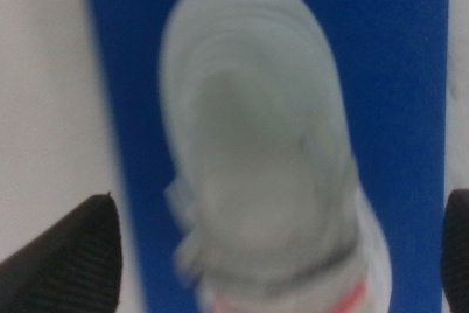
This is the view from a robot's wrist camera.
(1) How far ahead along the tool axis is the shoe at 281,252 from the TCP? Round it. Tell me briefly.
Solution: 3 cm or so.
(2) In the picture from the camera on the wrist, what's the up/down difference between the shoe at 281,252 and the gripper's direction line? Round it. Answer in a sentence.
Solution: The shoe at 281,252 is 3 cm down.
